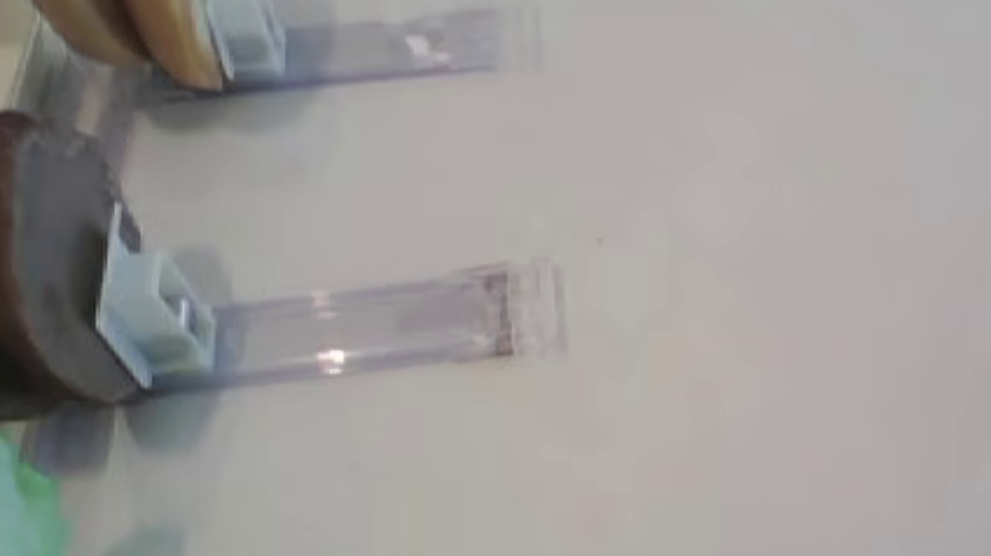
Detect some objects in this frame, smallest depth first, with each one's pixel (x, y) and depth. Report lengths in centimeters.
- white plastic block: [150, 316], 36.0 cm
- clear plastic rail: [513, 309], 39.9 cm
- clear plastic rail: [54, 82], 46.8 cm

